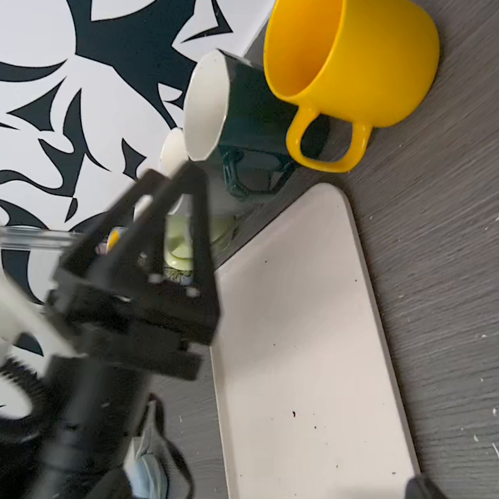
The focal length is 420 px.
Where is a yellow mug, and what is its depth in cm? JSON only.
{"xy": [351, 38], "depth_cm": 24.2}
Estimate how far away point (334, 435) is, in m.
0.361
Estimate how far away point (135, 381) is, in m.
0.235
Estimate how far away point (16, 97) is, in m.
0.583
